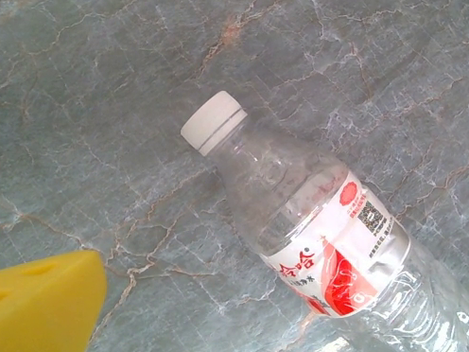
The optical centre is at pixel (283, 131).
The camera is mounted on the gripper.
[request] Where would the red-and-white label be in the camera's coordinate system (x right, y down, z forward)? Give x, y, z in centimetres.
[reply] (2.9, 5.6, 16.9)
